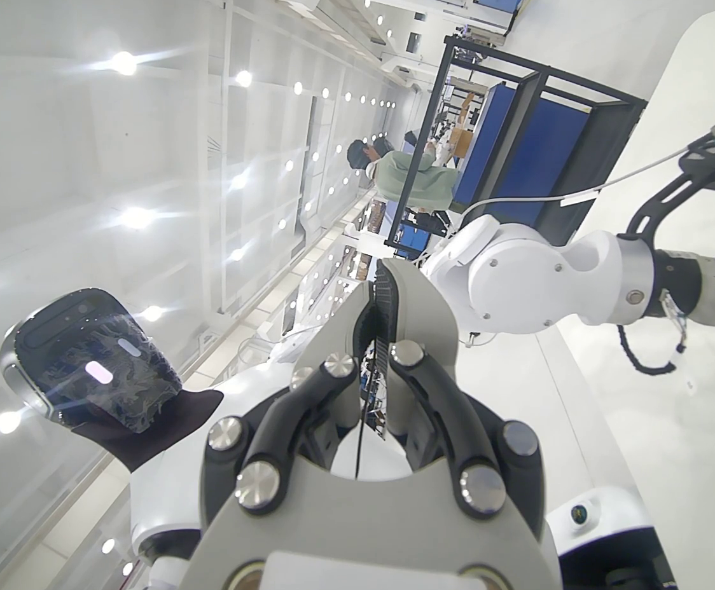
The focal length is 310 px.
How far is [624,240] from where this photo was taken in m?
0.224

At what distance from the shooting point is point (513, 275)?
0.754 ft

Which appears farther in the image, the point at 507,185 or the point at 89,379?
the point at 507,185

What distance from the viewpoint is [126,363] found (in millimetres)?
428

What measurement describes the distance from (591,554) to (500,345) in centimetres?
189.0

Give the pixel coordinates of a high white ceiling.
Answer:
(45, 180)

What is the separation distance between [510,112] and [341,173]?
5.470m

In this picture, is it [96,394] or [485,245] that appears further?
[96,394]

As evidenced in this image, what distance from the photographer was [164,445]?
0.427m

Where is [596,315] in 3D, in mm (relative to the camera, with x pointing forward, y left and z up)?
(233, -193, -17)

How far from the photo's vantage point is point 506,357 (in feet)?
7.571

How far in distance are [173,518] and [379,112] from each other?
7.558m

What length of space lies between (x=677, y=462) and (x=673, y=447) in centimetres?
1.7

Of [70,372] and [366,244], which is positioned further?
[366,244]

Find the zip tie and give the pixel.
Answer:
(359, 447)

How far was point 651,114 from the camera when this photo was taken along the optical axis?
505 millimetres

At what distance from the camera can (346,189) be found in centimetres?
655.9

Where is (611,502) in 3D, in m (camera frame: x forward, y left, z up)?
(0.702, -0.631, -0.517)

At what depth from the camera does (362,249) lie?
6109 millimetres
